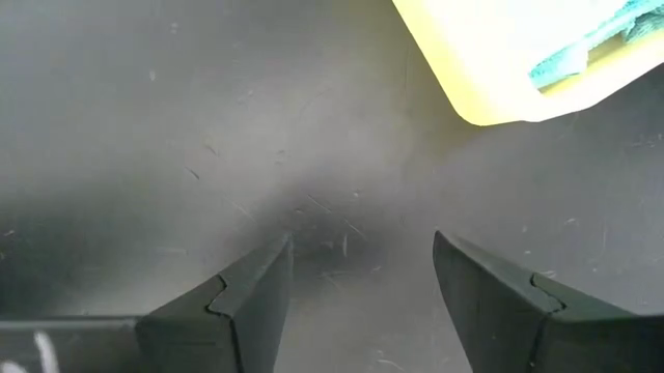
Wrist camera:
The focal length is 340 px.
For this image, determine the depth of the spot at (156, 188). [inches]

7 in

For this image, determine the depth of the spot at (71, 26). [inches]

7 in

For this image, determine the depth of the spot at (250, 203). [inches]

7 in

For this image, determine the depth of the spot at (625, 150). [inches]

8 in

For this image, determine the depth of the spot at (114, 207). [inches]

7 in

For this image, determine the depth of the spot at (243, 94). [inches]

7 in

